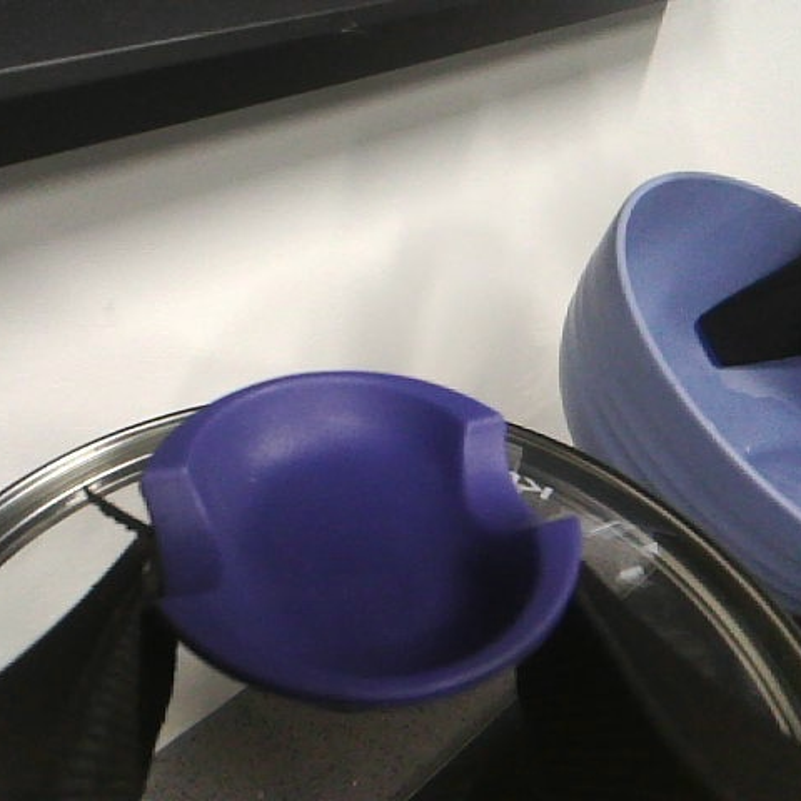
How far should the jaws open to grab the smaller blue bowl at (357, 558)?
=> Somewhere near 1.9 inches.
What is the distance between the camera and the smaller blue bowl at (357, 558)?
=> I'd say 4.3 inches.
